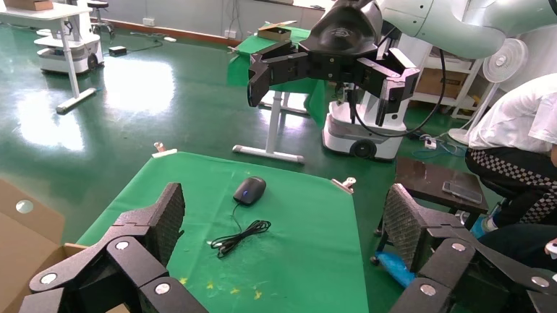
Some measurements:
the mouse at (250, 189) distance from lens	81 cm
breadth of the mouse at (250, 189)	6 cm
